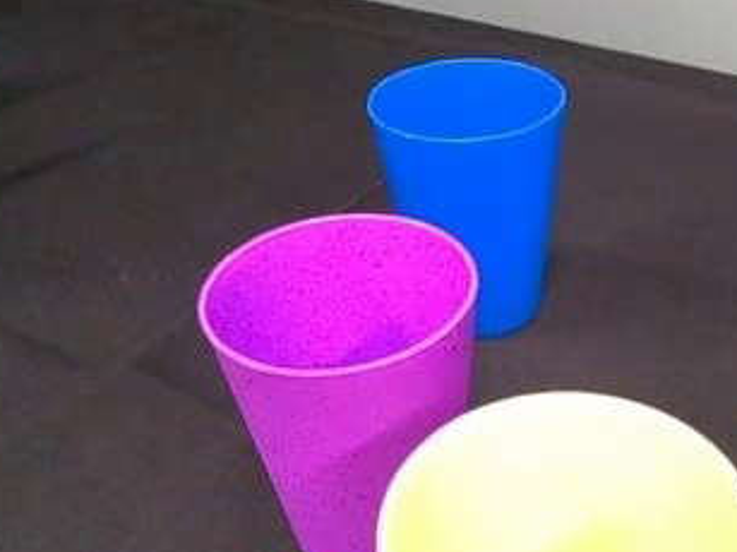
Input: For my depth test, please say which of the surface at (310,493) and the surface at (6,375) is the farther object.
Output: the surface at (6,375)
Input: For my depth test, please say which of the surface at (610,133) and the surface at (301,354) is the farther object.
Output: the surface at (610,133)
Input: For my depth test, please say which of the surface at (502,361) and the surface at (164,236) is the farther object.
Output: the surface at (164,236)
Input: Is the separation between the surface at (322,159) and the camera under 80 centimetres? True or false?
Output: true
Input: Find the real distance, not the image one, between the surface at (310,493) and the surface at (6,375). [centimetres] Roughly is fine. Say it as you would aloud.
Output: sixteen centimetres
